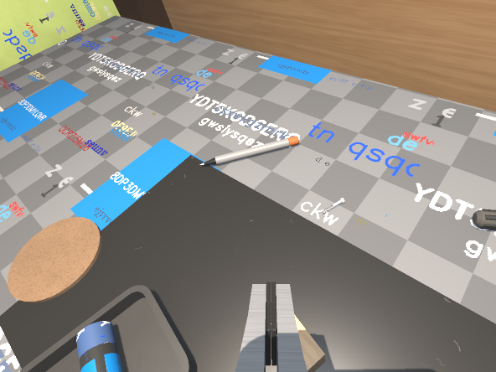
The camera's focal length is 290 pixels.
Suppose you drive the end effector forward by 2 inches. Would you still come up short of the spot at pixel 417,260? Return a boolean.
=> True
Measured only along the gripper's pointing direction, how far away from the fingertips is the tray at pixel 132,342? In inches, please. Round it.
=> 4
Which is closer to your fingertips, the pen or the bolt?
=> bolt
